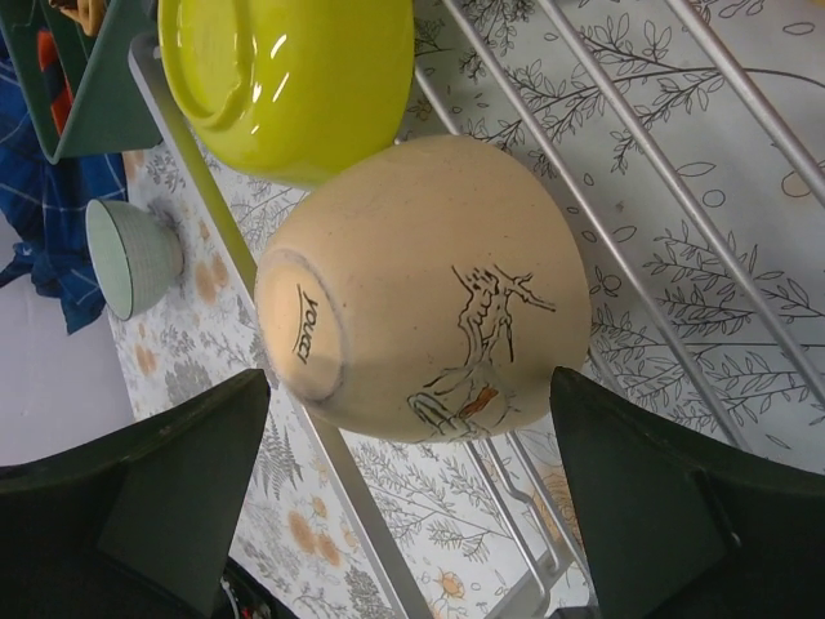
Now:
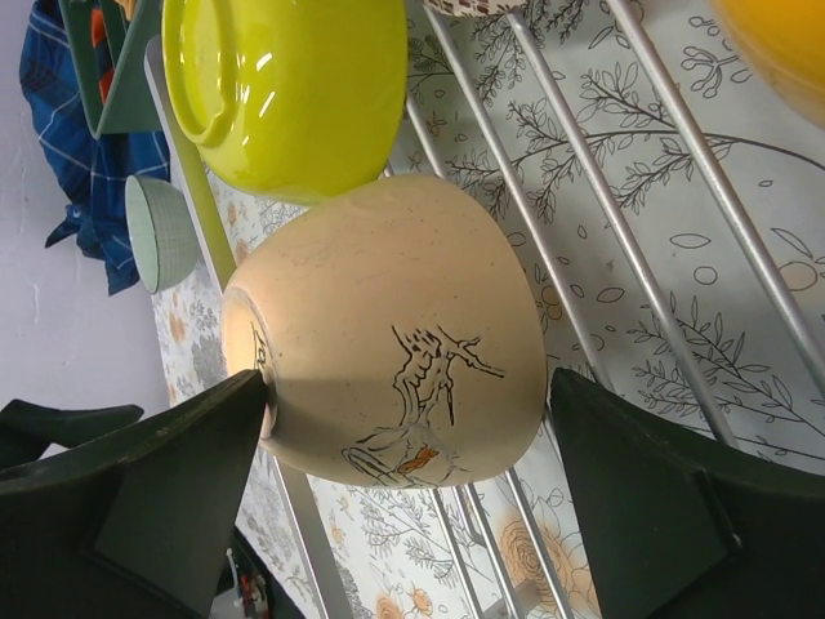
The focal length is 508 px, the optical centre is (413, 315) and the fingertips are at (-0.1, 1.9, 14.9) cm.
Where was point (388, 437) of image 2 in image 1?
[454, 378]
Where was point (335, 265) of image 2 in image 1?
[387, 214]
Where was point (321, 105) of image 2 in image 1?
[337, 75]
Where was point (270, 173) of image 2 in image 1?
[280, 151]
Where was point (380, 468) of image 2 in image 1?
[443, 414]
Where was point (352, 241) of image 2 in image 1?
[399, 192]
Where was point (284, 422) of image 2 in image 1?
[348, 376]
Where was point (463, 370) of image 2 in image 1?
[520, 306]
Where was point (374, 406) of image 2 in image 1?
[441, 348]
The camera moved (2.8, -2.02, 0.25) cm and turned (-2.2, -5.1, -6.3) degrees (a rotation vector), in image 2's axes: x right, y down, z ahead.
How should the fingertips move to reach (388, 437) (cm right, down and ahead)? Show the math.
Match in image 1: (454, 378)
Lens distortion: small
Without the rotation = (454, 378) rotated by (2.2, 5.1, 6.3) degrees = (493, 366)
Parallax in x = 493 - 388 = 105 px
Pixels from centre = 493 - 413 = 80 px
Depth = (focal length * move right - pixels from centre * move ahead) / parallax = (508 * 2.8 - 80 * 0.25) / 105 = (1422.4 - 20) / 105 = 1402.4 / 105 = 13.4 cm
Right of the camera = (x - centre x) * depth / focal length = (388 - 413) * 13.4 / 508 = -0.7 cm
Down from the camera = (y - centre y) * depth / focal length = (437 - 315) * 13.4 / 508 = 3.2 cm
Offset = (right, down, depth) - fingertips = (-0.7, 3.2, 13.4) - (-0.1, 1.9, 14.9) = (-0.6, 1.3, -1.5) cm
If I closed now, would that point be between the fingertips? yes
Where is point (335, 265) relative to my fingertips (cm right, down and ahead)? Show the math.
Match in image 1: (387, 214)
Lens distortion: small
Without the rotation = (387, 214) rotated by (2.2, 5.1, 6.3) degrees = (445, 194)
Parallax in x = 445 - 335 = 110 px
Pixels from centre = 445 - 413 = 32 px
Depth = (focal length * move right - pixels from centre * move ahead) / parallax = (508 * 2.8 - 32 * 0.25) / 110 = (1422.4 - 8) / 110 = 1414.4 / 110 = 12.9 cm
Right of the camera = (x - centre x) * depth / focal length = (335 - 413) * 12.9 / 508 = -2.0 cm
Down from the camera = (y - centre y) * depth / focal length = (265 - 315) * 12.9 / 508 = -1.3 cm
Offset = (right, down, depth) - fingertips = (-2.0, -1.3, 12.9) - (-0.1, 1.9, 14.9) = (-1.9, -3.2, -2.0) cm
If I closed now, would that point be between the fingertips? no
